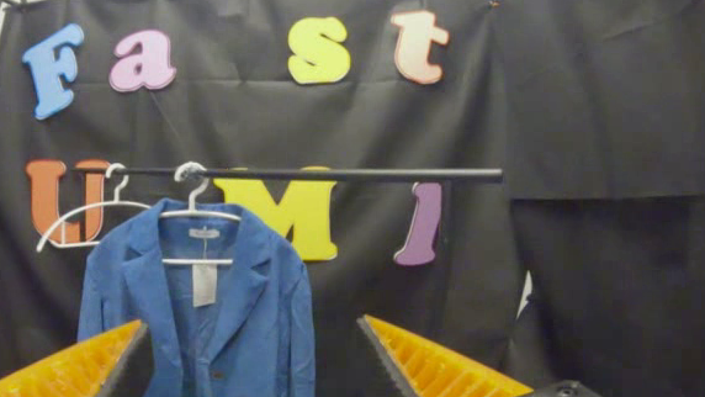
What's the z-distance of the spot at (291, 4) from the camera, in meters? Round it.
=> 1.12 meters or so.
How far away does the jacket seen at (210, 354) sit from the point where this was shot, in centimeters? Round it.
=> 66 centimeters from the camera.
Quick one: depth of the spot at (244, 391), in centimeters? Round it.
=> Depth: 66 centimeters.
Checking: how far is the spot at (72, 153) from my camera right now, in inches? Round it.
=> The depth is 39 inches.
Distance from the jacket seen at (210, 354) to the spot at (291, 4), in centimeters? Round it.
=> Somewhere around 115 centimeters.
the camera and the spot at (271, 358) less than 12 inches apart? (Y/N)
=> N.
